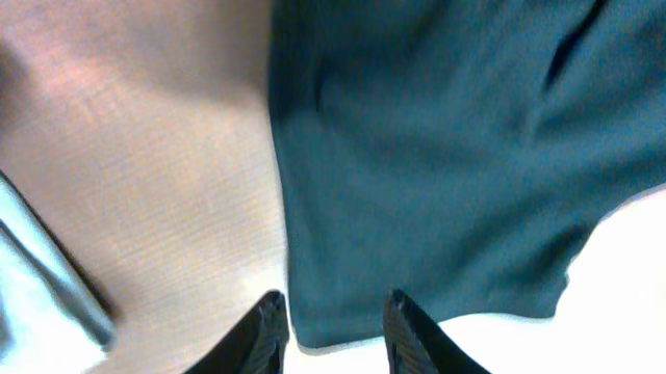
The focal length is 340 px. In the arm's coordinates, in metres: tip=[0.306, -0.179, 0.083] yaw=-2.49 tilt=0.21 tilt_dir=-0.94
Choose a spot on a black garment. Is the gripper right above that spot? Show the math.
Black garment: pixel (468, 112)
Spot straight below the gripper: (332, 209)
Gap right in the picture ≈ 0.068 m
Gap up in the picture ≈ 0.051 m
Picture right, in the arm's axes = (cos(yaw), sin(yaw)) = (cos(-2.49), sin(-2.49)) = (-0.795, -0.606)
Picture up, in the arm's axes = (-sin(yaw), cos(yaw)) = (0.606, -0.795)
Move = gap right × picture right + gap up × picture up = 0.068 × (-0.795, -0.606) + 0.051 × (0.606, -0.795) = (-0.023, -0.082) m
New position = tip + move = (0.306, -0.179) + (-0.023, -0.082) = (0.283, -0.261) m
Length of the move = √((-0.023)² + (-0.082)²) = 0.085 m
Lined up (within 0.02 m)? 0.085 ≥ 0.02, so no
